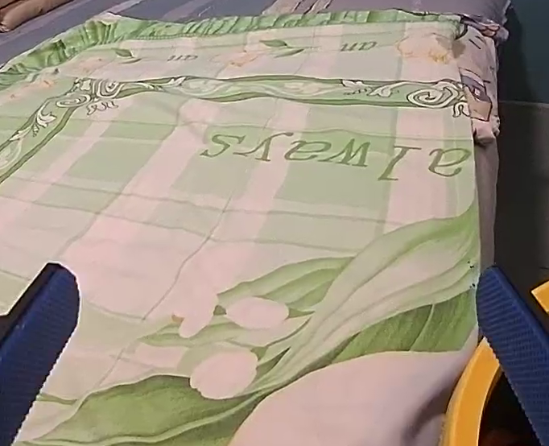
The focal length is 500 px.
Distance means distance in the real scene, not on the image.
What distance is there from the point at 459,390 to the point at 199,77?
0.735m

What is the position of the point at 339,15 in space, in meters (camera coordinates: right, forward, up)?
(0.143, 1.004, 0.447)

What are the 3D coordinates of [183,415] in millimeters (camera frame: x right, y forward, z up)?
(-64, 335, -141)

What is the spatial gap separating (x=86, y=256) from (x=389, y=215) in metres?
0.318

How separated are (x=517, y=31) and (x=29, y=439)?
1.763 metres

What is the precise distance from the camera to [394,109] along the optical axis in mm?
659

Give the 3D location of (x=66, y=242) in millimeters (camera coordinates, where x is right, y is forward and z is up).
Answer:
(-233, 526, -29)

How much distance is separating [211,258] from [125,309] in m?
0.100

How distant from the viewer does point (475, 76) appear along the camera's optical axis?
77.5 centimetres

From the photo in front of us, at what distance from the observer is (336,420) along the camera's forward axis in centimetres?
32.0

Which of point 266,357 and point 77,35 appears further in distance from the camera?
point 77,35

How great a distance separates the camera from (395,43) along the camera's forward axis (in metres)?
0.830

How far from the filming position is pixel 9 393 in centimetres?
8.1

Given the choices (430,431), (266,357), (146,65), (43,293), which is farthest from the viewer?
(146,65)

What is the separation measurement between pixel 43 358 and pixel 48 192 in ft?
1.921

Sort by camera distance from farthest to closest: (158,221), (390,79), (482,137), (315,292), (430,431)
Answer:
(390,79)
(482,137)
(158,221)
(315,292)
(430,431)

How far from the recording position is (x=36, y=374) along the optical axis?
93mm

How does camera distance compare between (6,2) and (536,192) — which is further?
(6,2)

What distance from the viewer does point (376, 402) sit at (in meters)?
0.327

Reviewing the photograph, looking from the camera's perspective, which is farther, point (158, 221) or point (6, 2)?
point (6, 2)

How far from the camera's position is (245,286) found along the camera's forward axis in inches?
17.37

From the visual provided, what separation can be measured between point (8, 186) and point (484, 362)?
0.645 metres

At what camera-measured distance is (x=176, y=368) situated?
371 mm
